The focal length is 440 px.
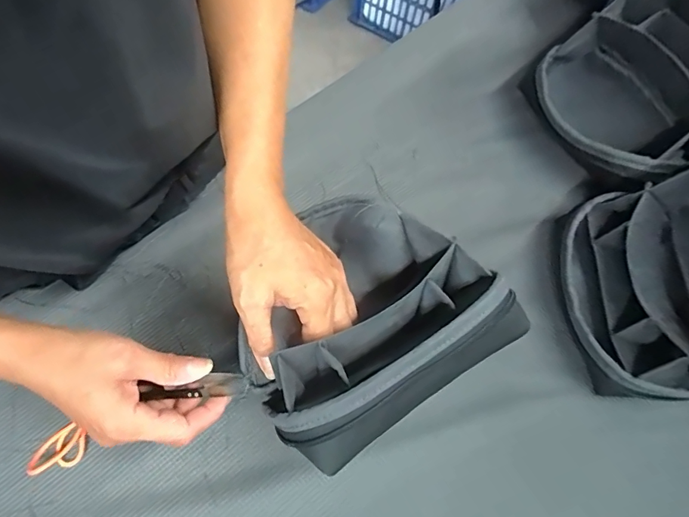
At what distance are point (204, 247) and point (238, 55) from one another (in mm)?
179

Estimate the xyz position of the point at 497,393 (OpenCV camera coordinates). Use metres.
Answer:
(0.124, 0.115, 0.372)

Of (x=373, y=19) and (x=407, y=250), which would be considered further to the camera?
(x=373, y=19)

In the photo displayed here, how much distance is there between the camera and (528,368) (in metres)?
0.376

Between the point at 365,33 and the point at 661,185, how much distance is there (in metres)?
1.886

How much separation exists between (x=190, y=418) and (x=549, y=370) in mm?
290

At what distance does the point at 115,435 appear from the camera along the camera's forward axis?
225mm

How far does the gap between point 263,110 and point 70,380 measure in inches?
7.60

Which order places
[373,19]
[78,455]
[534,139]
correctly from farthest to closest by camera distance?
[373,19]
[534,139]
[78,455]

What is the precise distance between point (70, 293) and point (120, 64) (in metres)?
0.270

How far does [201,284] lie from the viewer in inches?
14.62

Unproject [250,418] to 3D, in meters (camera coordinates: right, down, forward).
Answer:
(-0.075, 0.126, 0.320)

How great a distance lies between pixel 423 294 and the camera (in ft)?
0.918

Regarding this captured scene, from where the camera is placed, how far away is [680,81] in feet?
1.435

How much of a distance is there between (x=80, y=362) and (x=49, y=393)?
3.5 cm

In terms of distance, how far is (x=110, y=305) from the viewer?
0.350 m

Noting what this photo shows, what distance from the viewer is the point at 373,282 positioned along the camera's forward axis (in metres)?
0.340

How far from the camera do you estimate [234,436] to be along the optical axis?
0.315m

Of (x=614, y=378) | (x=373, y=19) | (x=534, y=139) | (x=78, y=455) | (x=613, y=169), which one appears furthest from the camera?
(x=373, y=19)

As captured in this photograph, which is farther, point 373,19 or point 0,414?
point 373,19

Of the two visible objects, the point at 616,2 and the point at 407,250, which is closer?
the point at 407,250

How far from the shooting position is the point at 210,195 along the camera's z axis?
0.413m

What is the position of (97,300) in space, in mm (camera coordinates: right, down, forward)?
(-216, 38, 352)
